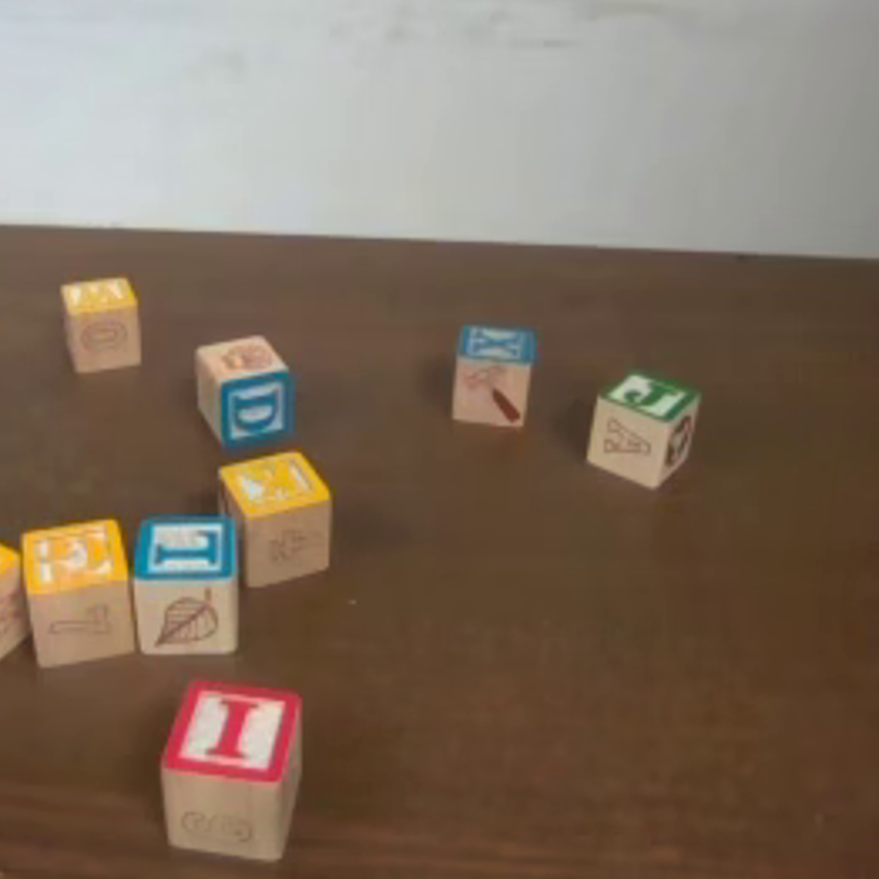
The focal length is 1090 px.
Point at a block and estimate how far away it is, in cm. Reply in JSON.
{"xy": [229, 773], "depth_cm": 26.6}
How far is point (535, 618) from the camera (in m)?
0.36
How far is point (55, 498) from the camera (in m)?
0.41
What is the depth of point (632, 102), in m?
0.58
